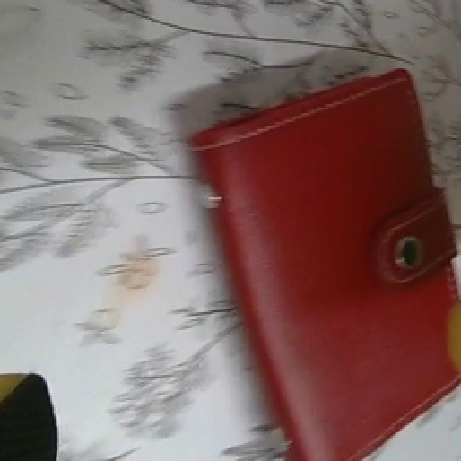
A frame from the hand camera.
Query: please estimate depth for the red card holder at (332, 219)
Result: 19.5 centimeters
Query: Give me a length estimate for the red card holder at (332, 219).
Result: 10.4 centimeters
